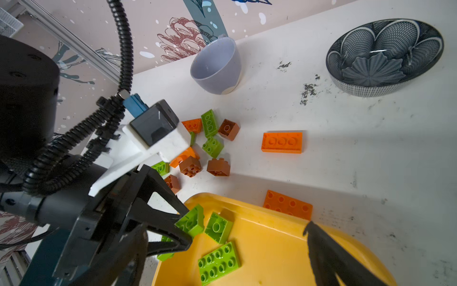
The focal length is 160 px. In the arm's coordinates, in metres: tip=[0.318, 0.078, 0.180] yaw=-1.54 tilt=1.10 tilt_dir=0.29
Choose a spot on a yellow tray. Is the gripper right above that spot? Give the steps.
Yellow tray: at (267, 237)
Spot straight below the gripper: (280, 241)
Offset right in the picture ≈ -0.018 m
Offset up in the picture ≈ 0.005 m
Picture right, in the arm's axes = (cos(yaw), sin(yaw)) = (cos(-1.54), sin(-1.54)) = (0.031, -1.000)
Picture up, in the arm's axes = (-sin(yaw), cos(yaw)) = (1.000, 0.031)
Move = offset right * picture right + offset up * picture up = -0.018 * (0.031, -1.000) + 0.005 * (1.000, 0.031) = (0.004, 0.018) m
New position = tip + move = (0.318, 0.078) + (0.004, 0.018) = (0.322, 0.096) m
Length of the move = sqrt(0.004^2 + 0.018^2) = 0.018 m
Lined up (within 0.02 m)? 0.018 < 0.02, so yes
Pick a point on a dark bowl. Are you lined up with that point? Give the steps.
Dark bowl: at (384, 53)
Spot straight below the gripper: (280, 241)
Offset right in the picture ≈ 0.198 m
Offset up in the picture ≈ 0.220 m
Picture right, in the arm's axes = (cos(yaw), sin(yaw)) = (cos(-1.54), sin(-1.54)) = (0.031, -1.000)
Picture up, in the arm's axes = (-sin(yaw), cos(yaw)) = (1.000, 0.031)
Move = offset right * picture right + offset up * picture up = 0.198 * (0.031, -1.000) + 0.220 * (1.000, 0.031) = (0.226, -0.191) m
New position = tip + move = (0.318, 0.078) + (0.226, -0.191) = (0.544, -0.113) m
Length of the move = sqrt(0.226^2 + (-0.191)^2) = 0.296 m
Lined up (within 0.02 m)? 0.296 >= 0.02, so no
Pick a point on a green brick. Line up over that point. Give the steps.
Green brick: at (218, 263)
Spot straight below the gripper: (280, 241)
Offset right in the picture ≈ -0.092 m
Offset up in the picture ≈ -0.024 m
Picture right, in the arm's axes = (cos(yaw), sin(yaw)) = (cos(-1.54), sin(-1.54)) = (0.031, -1.000)
Picture up, in the arm's axes = (-sin(yaw), cos(yaw)) = (1.000, 0.031)
Move = offset right * picture right + offset up * picture up = -0.092 * (0.031, -1.000) + (-0.024) * (1.000, 0.031) = (-0.027, 0.091) m
New position = tip + move = (0.318, 0.078) + (-0.027, 0.091) = (0.291, 0.169) m
Length of the move = sqrt((-0.027)^2 + 0.091^2) = 0.095 m
Lined up already (within 0.02 m)? 0.095 >= 0.02, so no
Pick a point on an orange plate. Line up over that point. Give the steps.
Orange plate: at (276, 142)
Spot straight below the gripper: (280, 241)
Offset right in the picture ≈ 0.020 m (measured parallel to the ground, though from here the point appears left of the landing spot)
Offset up in the picture ≈ 0.134 m
Picture right, in the arm's axes = (cos(yaw), sin(yaw)) = (cos(-1.54), sin(-1.54)) = (0.031, -1.000)
Picture up, in the arm's axes = (-sin(yaw), cos(yaw)) = (1.000, 0.031)
Move = offset right * picture right + offset up * picture up = 0.020 * (0.031, -1.000) + 0.134 * (1.000, 0.031) = (0.135, -0.016) m
New position = tip + move = (0.318, 0.078) + (0.135, -0.016) = (0.453, 0.062) m
Length of the move = sqrt(0.135^2 + (-0.016)^2) = 0.136 m
Lined up already (within 0.02 m)? 0.136 >= 0.02, so no
